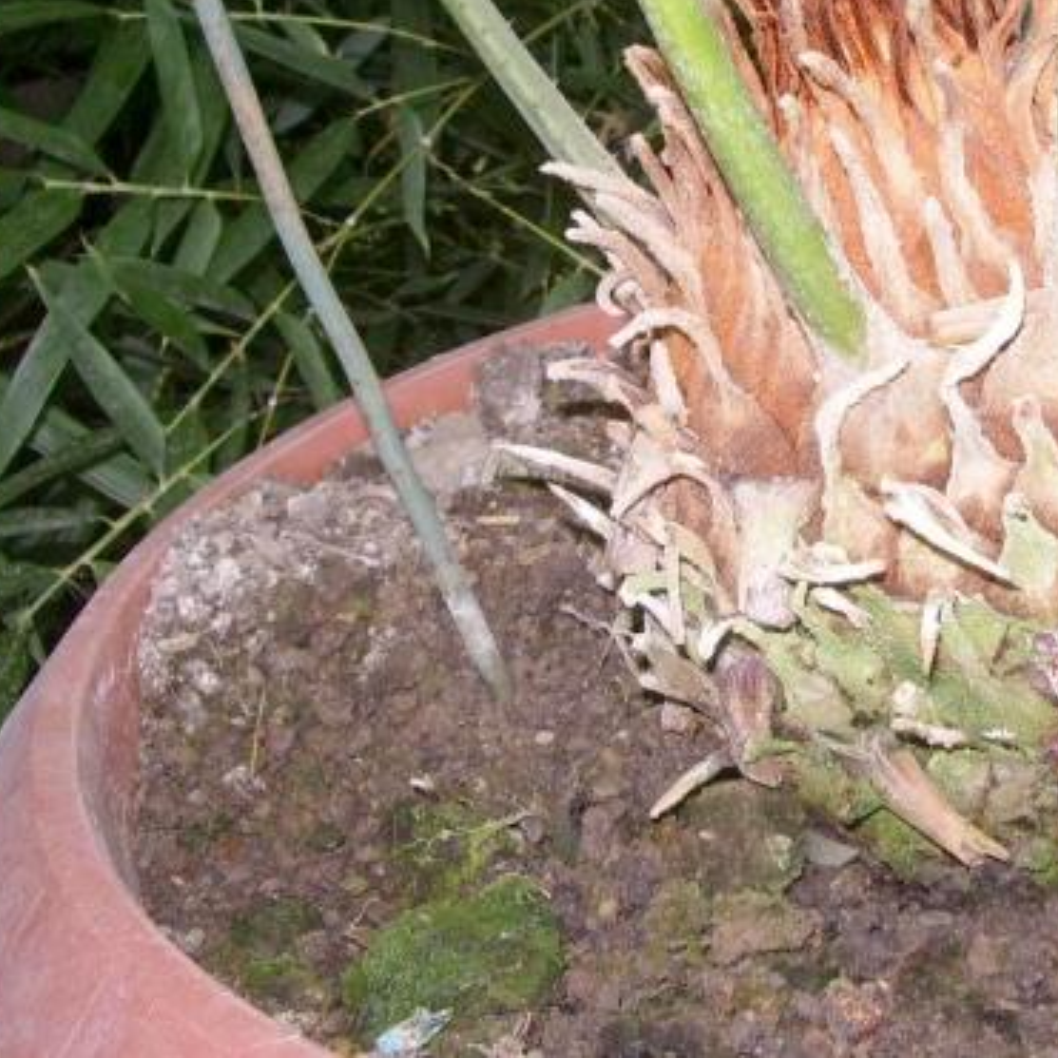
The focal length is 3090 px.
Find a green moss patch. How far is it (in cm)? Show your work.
Pixel: (460, 959)
Opposite edges: (343, 993), (560, 928)
Size in the image = √((560 - 343)² + (993 - 928)²) = 227 px
True size ≈ 5.2 cm
Distance = focal length × true size / size in the image = 3090 × 5.2 / 227 = 70.8 cm
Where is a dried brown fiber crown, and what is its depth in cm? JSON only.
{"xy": [988, 426], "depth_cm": 66.1}
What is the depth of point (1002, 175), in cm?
67.9
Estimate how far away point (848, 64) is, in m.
0.681
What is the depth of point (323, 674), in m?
0.830
